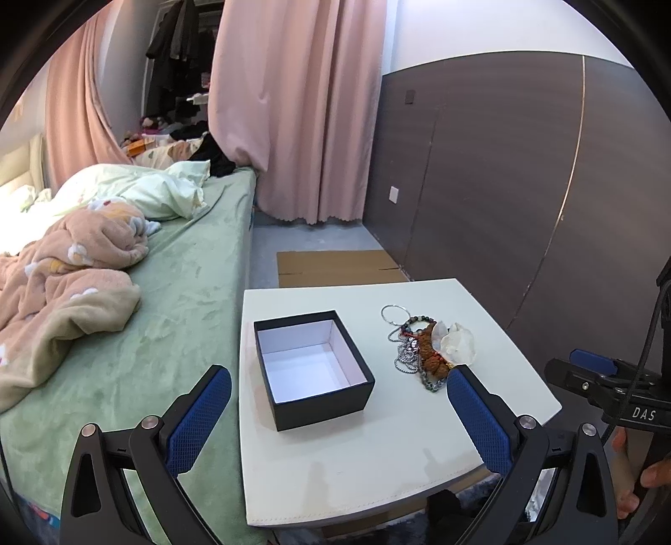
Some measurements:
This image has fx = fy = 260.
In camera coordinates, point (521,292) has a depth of 67.0 cm.
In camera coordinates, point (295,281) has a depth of 124.7 cm.
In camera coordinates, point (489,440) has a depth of 6.4 cm.
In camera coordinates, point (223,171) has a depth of 117.9 cm.
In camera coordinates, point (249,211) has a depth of 94.5 cm.
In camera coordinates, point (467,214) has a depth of 88.6 cm.
